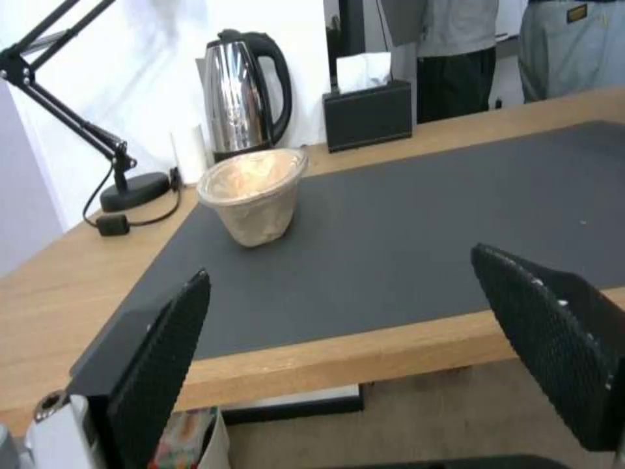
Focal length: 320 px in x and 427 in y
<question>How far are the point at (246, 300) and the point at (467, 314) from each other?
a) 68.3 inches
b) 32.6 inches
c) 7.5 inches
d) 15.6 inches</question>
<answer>c</answer>
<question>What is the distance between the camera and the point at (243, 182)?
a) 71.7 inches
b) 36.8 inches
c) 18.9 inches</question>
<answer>c</answer>
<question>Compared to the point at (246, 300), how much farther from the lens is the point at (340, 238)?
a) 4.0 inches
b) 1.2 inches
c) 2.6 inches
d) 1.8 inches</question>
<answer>c</answer>
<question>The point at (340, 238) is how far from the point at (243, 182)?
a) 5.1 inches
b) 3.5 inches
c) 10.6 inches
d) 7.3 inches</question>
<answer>d</answer>
